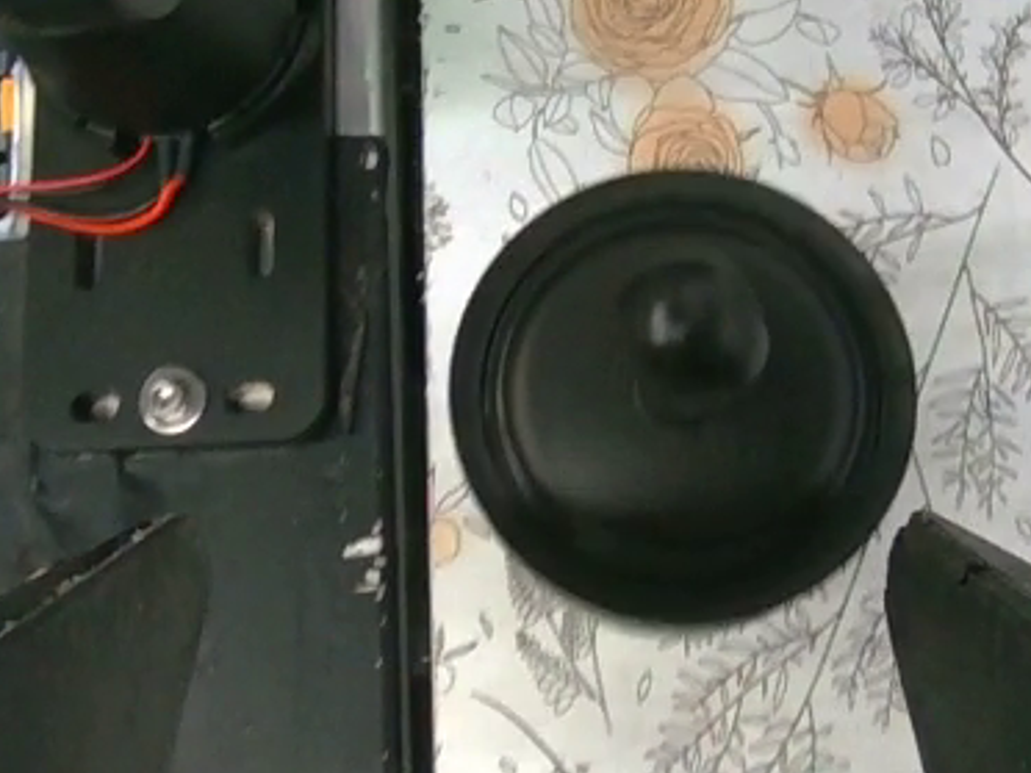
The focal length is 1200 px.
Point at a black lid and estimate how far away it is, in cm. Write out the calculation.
Position in the image: (685, 394)
Endpoints: (453, 398), (913, 398)
Span in pixels = 913 - 453 = 460 px
Physical span ≈ 6.1 cm
Depth = focal length * physical span / span in pixels = 1200 * 6.1 / 460 = 15.9 cm
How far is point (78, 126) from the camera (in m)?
0.274
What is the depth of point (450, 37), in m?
0.286
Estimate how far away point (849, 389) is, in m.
0.151
